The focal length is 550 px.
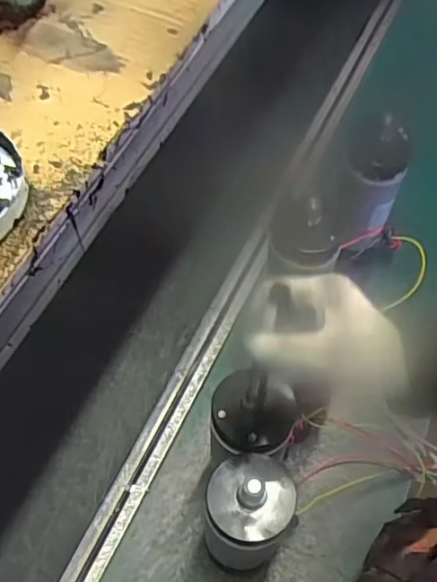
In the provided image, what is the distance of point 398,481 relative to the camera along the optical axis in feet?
2.19

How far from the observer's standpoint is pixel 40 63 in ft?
1.56

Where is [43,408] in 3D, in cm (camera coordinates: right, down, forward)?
(-24.3, 16.9, 76.3)

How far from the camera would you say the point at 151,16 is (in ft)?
1.69

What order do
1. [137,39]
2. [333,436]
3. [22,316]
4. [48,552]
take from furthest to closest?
[333,436] > [48,552] > [137,39] > [22,316]

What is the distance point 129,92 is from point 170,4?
0.13 metres

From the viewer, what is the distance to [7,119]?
0.43 metres

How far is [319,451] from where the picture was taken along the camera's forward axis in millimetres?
687

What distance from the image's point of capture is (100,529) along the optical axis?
631 mm

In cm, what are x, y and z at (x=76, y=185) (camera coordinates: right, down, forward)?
(-9.2, -6.4, 39.0)

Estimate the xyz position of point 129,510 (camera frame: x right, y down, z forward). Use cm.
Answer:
(-11.0, 27.2, 64.4)

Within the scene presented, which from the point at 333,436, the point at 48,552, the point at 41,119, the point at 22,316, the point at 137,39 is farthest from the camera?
the point at 333,436

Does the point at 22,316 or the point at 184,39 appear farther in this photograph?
the point at 184,39

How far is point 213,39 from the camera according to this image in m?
0.54

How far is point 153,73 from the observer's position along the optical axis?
0.47 metres

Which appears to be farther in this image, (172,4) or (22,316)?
(172,4)

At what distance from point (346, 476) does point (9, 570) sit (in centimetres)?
41.8

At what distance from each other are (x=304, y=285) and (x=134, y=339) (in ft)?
1.50

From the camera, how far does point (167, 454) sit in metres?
0.69

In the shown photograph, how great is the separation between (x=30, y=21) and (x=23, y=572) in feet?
1.81

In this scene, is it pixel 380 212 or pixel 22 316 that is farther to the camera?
pixel 380 212

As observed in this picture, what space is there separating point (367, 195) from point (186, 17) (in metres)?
0.32

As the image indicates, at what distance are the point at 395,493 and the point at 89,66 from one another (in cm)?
56.7
